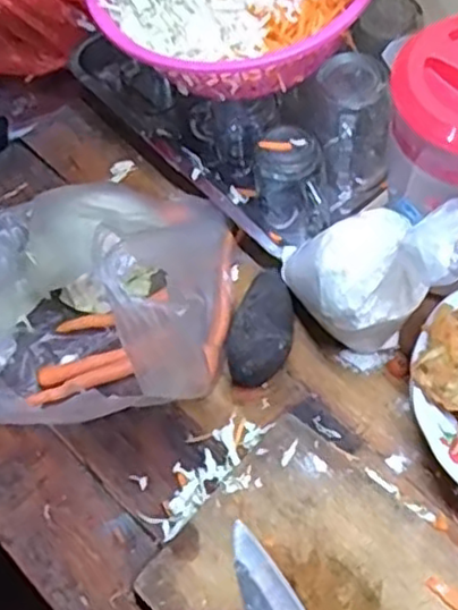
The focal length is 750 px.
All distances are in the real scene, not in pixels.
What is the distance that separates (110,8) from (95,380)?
1.066 feet

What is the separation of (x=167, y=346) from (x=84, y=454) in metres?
0.121

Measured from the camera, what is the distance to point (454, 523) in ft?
1.901

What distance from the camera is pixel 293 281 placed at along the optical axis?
649 mm

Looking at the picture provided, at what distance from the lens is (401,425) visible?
0.621 metres

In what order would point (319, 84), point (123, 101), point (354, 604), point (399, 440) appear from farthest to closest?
point (123, 101), point (319, 84), point (399, 440), point (354, 604)

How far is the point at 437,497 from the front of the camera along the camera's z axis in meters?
0.589

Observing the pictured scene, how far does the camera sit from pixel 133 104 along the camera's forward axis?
2.735ft

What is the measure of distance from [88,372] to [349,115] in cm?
32.0

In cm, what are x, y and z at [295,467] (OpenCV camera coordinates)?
(5.3, 12.9, 59.6)

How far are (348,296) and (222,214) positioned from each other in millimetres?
193

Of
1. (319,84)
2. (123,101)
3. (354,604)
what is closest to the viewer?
(354,604)

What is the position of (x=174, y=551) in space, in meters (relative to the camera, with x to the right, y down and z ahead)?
(-0.041, 0.187, 0.579)

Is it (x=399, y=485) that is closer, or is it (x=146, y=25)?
(x=399, y=485)

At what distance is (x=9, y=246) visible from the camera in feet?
2.097

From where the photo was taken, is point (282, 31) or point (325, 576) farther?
point (282, 31)

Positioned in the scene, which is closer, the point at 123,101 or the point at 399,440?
the point at 399,440

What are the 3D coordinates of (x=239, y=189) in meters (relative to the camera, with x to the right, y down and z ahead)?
(0.011, -0.116, 0.748)

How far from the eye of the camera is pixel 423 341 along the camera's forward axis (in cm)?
59.4

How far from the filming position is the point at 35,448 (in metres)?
0.636

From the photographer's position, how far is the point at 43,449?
63.5cm

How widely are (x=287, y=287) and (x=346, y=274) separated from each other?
0.095 meters

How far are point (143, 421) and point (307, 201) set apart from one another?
254 mm
